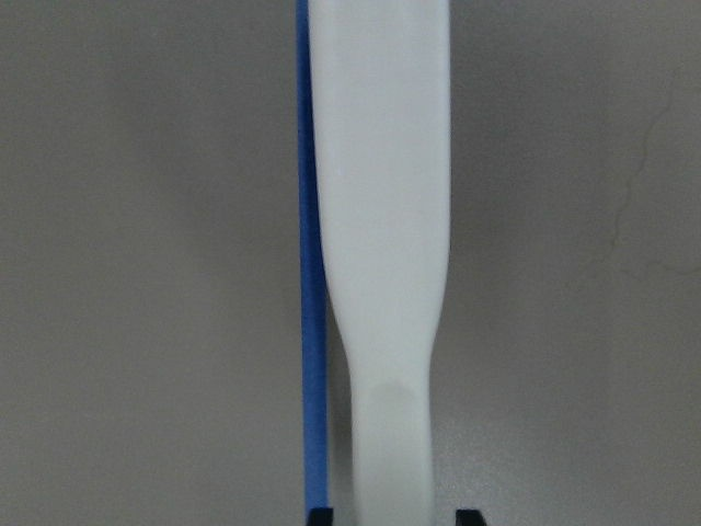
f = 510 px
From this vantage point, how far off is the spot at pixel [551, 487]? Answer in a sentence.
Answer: That's 8.5 in.
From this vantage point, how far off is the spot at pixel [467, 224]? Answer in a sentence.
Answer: That's 7.9 in.
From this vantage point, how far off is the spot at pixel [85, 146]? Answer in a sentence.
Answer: That's 7.8 in.
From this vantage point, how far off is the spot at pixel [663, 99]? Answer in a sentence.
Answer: That's 7.5 in.
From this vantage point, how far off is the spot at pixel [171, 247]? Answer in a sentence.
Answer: That's 8.0 in.
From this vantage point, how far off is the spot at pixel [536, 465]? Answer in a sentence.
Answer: That's 8.5 in.
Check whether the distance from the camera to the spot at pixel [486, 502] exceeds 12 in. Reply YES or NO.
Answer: NO
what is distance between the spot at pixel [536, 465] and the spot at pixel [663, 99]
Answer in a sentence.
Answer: They're about 6.1 in apart.
